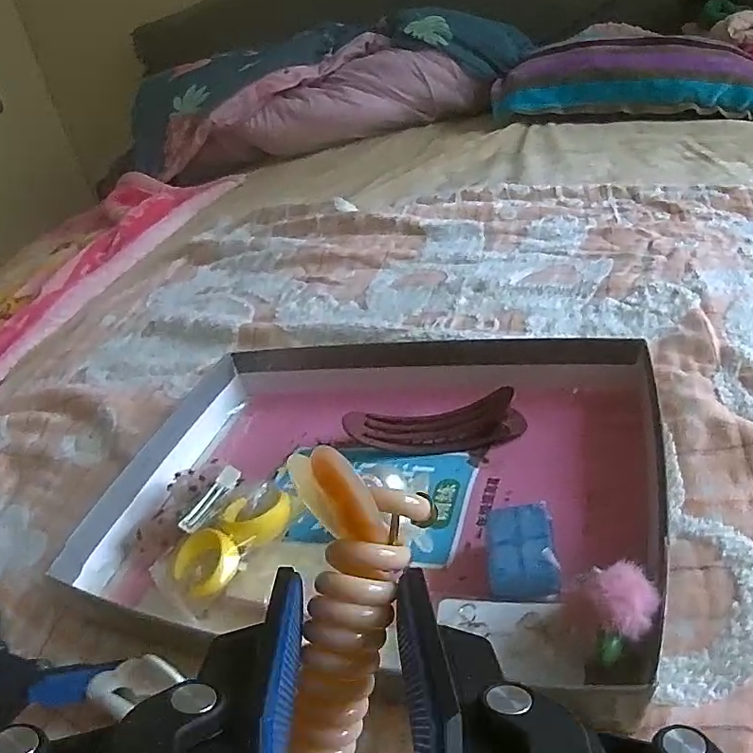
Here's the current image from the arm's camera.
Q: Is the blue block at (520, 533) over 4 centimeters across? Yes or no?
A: no
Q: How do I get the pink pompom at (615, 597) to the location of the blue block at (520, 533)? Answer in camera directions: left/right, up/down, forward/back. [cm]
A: 2.0 centimeters to the left; 1.6 centimeters up; 5.8 centimeters forward
